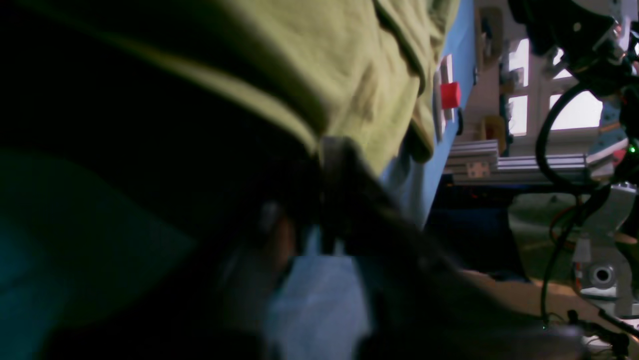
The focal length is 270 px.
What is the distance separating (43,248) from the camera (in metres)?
0.067

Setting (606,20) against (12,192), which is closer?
(12,192)

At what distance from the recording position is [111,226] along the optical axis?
7.9 cm

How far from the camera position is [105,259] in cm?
7.8

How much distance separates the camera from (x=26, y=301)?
0.064 meters

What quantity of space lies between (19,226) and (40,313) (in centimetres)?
2.2

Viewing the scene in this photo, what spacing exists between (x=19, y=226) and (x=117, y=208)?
20 mm

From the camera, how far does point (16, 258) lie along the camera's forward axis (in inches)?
2.47

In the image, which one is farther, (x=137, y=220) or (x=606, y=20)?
(x=606, y=20)

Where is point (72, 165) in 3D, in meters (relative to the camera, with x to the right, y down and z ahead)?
(-0.067, -0.005, 0.072)

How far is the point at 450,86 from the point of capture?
18.15 inches

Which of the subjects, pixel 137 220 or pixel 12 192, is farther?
pixel 137 220

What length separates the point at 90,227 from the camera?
2.94 inches

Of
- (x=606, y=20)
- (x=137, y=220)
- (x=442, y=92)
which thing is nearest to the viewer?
(x=137, y=220)

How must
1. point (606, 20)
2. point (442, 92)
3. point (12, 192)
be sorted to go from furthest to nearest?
point (442, 92)
point (606, 20)
point (12, 192)

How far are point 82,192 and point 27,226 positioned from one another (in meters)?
0.013

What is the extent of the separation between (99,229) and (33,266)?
0.015m

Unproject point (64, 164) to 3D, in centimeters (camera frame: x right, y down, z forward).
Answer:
(-6.8, -0.5, 7.0)

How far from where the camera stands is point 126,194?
0.082m

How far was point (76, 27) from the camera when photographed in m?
0.071

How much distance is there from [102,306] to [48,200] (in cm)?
3.3

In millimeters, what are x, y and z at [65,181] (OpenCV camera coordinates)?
(-68, 0, 70)
